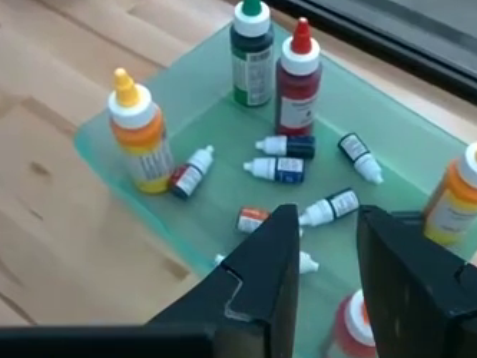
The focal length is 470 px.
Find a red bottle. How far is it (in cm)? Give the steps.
Pixel: (300, 59)
Edge pixels: (276, 75), (319, 77)
Size in pixels = sqrt((319 - 276)**2 + (77 - 75)**2) = 43 px
Real size ~ 3.3 cm
Depth = focal length * real size / size in pixels = 470 * 3.3 / 43 = 36.1 cm
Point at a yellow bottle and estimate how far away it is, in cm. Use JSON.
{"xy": [464, 191], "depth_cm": 30.2}
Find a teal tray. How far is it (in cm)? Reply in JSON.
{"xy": [414, 148], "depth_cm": 41.3}
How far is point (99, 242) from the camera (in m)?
0.35
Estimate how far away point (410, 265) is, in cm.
7.7
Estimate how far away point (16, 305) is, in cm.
31.7
